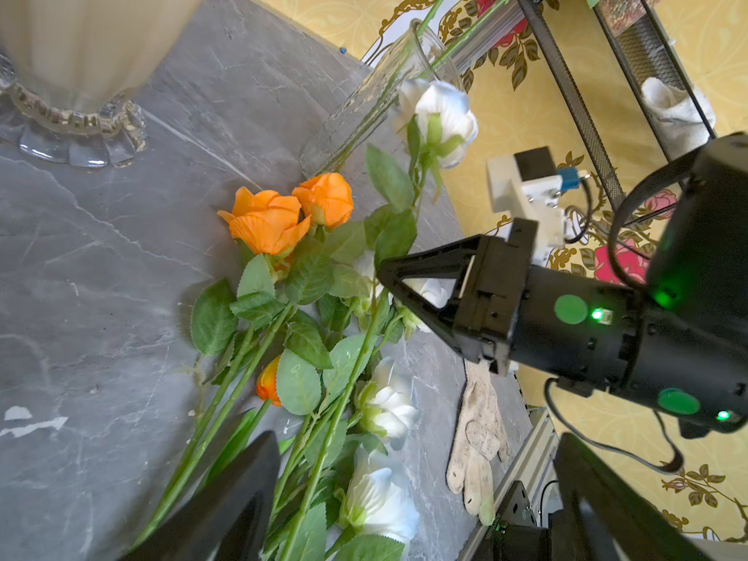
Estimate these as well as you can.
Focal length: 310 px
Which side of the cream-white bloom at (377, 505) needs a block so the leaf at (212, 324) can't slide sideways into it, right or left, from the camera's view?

left

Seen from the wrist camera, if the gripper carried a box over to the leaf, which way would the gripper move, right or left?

left

